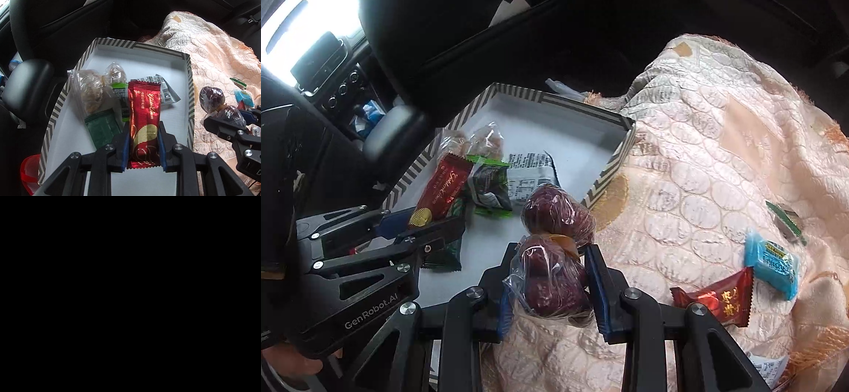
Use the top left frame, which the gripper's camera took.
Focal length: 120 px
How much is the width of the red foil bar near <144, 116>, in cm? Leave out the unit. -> 2.7
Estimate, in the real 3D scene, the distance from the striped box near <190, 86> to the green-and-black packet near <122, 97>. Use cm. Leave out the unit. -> 12.9
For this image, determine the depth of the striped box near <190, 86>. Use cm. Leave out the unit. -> 20.8
